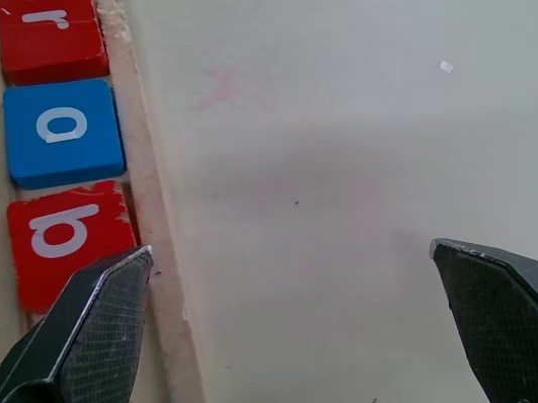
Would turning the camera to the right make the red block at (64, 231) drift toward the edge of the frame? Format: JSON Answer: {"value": "yes"}
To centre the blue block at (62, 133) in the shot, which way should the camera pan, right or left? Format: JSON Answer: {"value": "left"}
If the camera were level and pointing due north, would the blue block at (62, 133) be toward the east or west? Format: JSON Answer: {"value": "west"}
